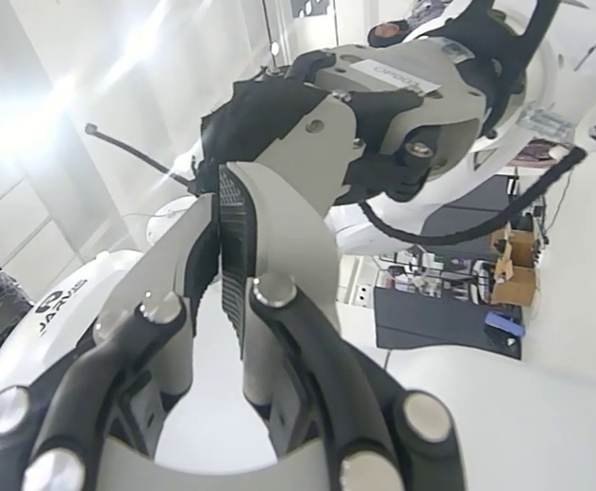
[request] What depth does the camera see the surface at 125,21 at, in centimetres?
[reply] 455.9
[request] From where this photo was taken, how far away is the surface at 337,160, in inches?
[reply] 6.2
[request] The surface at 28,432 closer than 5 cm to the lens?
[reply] No
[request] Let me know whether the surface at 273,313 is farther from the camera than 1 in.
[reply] Yes
